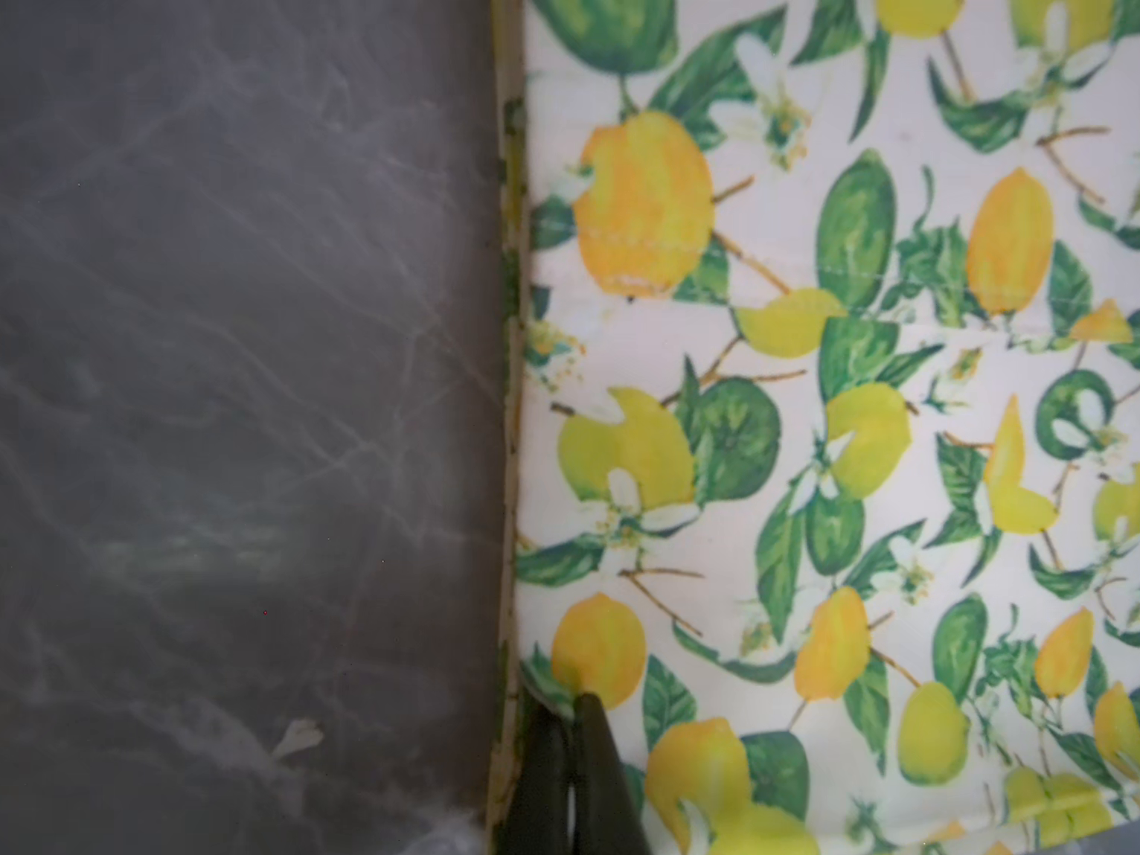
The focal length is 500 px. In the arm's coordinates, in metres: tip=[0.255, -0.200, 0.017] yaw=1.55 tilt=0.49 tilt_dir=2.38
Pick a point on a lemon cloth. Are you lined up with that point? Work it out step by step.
Lemon cloth: at (905, 268)
Where the gripper would land: (568, 726)
Error right in the picture ≈ 0.068 m
Error up in the picture ≈ 0.080 m
Picture right, in the arm's axes = (cos(yaw), sin(yaw)) = (cos(1.55), sin(1.55)) = (0.021, 1.000)
Picture up, in the arm's axes = (-sin(yaw), cos(yaw)) = (-1.000, 0.021)
Move = error right · picture right + error up · picture up = 0.068 · (0.021, 1.000) + 0.080 · (-1.000, 0.021) = (-0.079, 0.070) m
Goal = tip + move = (0.255, -0.200) + (-0.079, 0.070) = (0.176, -0.130) m
Distance to move = √((-0.079)² + 0.070²) = 0.106 m
Lined up (within 0.02 m)? 0.106 ≥ 0.02, so no
